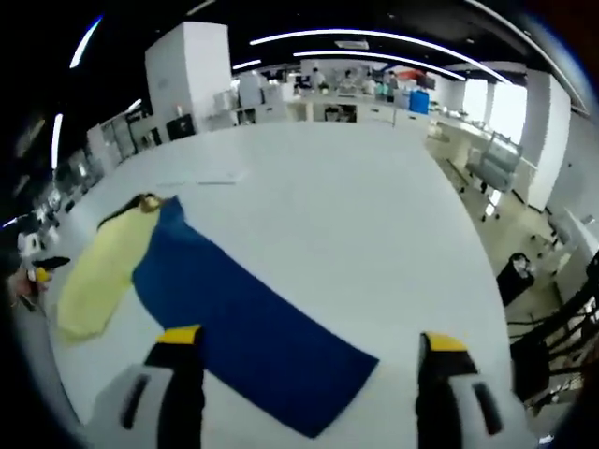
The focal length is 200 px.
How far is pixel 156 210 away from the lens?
12.65 inches

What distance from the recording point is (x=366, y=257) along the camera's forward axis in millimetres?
224

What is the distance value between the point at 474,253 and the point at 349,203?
21.5cm

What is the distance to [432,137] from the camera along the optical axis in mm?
2731

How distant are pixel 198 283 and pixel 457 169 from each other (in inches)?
131.62

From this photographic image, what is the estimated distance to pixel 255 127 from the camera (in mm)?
777

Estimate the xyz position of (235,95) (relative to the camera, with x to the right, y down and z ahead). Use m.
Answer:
(-0.974, -1.931, 1.960)

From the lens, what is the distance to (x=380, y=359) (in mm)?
140

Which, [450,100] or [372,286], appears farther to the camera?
[450,100]

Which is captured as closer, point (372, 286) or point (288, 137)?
point (372, 286)

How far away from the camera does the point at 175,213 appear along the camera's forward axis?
298 mm

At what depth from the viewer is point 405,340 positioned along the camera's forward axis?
0.150m

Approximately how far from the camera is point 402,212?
282 millimetres

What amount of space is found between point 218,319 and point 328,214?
0.200m

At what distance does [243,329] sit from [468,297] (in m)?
0.252

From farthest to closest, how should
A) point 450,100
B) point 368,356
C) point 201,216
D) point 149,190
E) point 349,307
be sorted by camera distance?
1. point 450,100
2. point 149,190
3. point 201,216
4. point 349,307
5. point 368,356

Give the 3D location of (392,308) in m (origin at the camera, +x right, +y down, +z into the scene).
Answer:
(0.083, 0.067, 0.176)

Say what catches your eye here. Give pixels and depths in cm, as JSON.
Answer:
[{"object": "strip", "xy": [211, 180], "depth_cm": 40.0}, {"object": "blue panel", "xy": [243, 323], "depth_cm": 17.1}]
